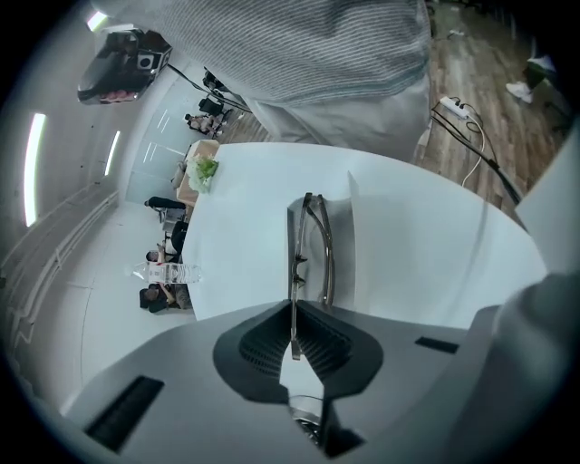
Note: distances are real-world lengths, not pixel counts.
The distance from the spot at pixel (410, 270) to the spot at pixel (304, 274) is 4 inches.
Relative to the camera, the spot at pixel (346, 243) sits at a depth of 6 inches.
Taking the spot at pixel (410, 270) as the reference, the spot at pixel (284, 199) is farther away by 4 inches.
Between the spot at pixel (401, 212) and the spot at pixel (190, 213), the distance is 193 inches.
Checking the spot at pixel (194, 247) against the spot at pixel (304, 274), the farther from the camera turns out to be the spot at pixel (194, 247).
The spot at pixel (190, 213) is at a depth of 147 inches.
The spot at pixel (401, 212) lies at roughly 4 inches from the camera.
